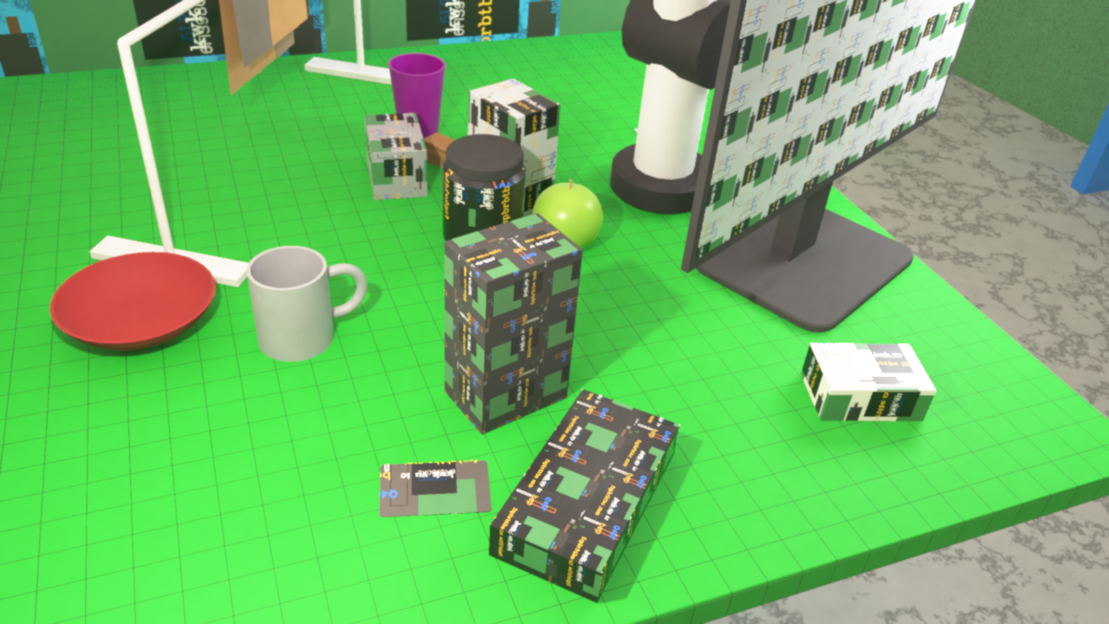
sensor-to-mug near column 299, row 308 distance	80.2 centimeters
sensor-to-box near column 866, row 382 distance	80.9 centimeters
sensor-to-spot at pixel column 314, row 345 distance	83.5 centimeters
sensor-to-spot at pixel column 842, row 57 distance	83.5 centimeters
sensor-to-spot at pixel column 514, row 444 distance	77.2 centimeters
